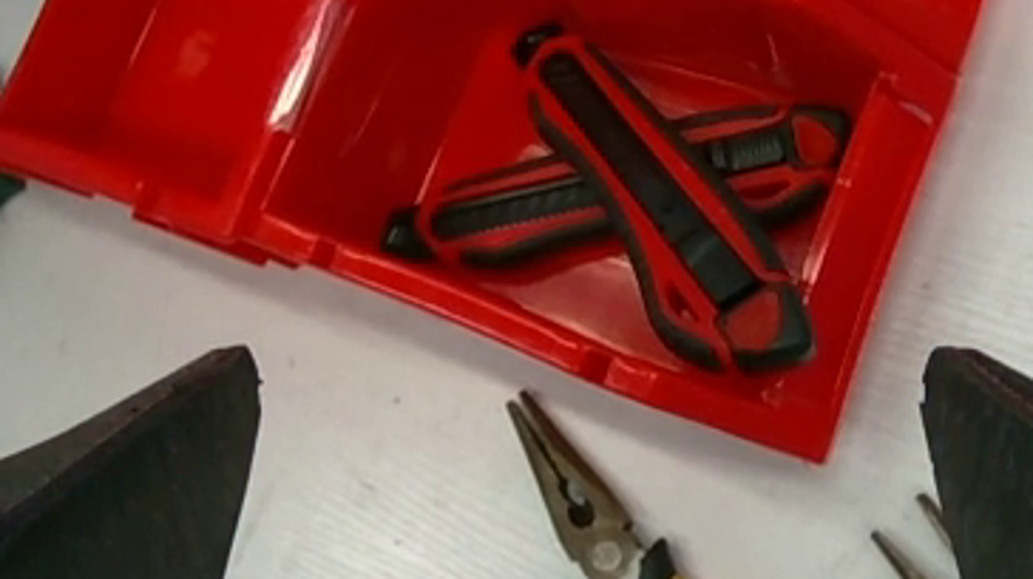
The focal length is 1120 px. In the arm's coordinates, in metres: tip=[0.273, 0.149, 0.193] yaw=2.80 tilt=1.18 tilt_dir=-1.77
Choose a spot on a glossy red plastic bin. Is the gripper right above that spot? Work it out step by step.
Glossy red plastic bin: pixel (611, 364)
Spot straight below the gripper: (806, 489)
Gap right in the image ≈ -0.036 m
Gap up in the image ≈ 0.027 m
Image right, in the arm's axes = (cos(yaw), sin(yaw)) = (cos(2.80), sin(2.80)) = (-0.942, 0.335)
Image up, in the arm's axes = (-sin(yaw), cos(yaw)) = (-0.335, -0.942)
Move = gap right × image right + gap up × image up = -0.036 × (-0.942, 0.335) + 0.027 × (-0.335, -0.942) = (0.025, -0.037) m
Target = tip + move = (0.273, 0.149) + (0.025, -0.037) = (0.298, 0.112) m
Length of the move = √(0.025² + (-0.037)²) = 0.045 m
Lined up (within 0.02 m)? 0.045 ≥ 0.02, so no
